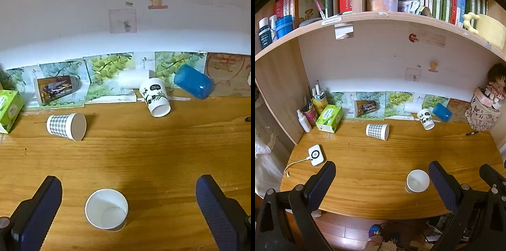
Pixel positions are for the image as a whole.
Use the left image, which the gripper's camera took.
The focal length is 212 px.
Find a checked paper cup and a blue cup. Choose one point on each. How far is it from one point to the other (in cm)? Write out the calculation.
Checked paper cup: pixel (67, 125), depth: about 48.4 cm
Blue cup: pixel (193, 80), depth: about 57.1 cm
Difference across the image: about 34.9 cm
Depth difference = 57.1 - 48.4 = 8.7 cm
Distance = sqrt(difference across the image^2 + depth difference^2) = sqrt(34.9^2 + 8.7^2) = 36.0 cm
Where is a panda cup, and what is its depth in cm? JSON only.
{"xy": [154, 96], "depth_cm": 52.9}
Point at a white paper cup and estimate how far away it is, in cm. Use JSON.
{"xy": [107, 209], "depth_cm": 34.7}
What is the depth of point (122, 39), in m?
0.557
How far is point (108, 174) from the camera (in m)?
0.460
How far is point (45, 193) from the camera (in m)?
0.094
